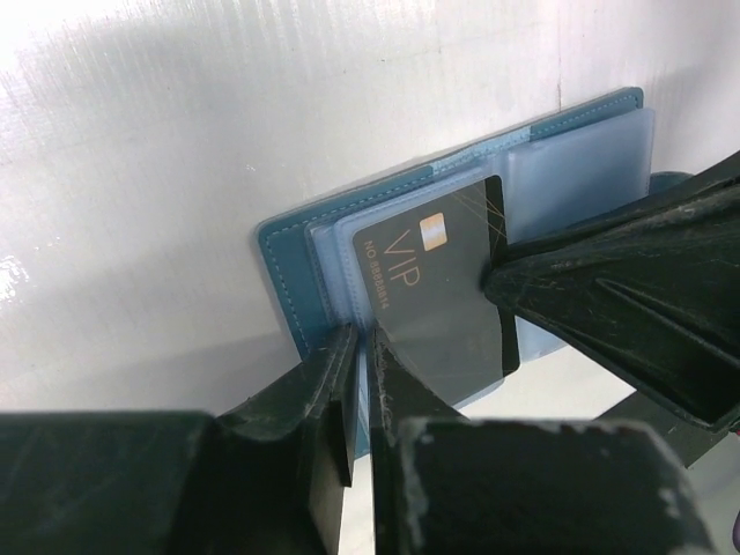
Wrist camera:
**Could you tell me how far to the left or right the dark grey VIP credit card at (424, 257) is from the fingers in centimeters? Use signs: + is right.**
2.1

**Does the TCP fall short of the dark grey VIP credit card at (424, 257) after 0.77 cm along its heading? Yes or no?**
yes

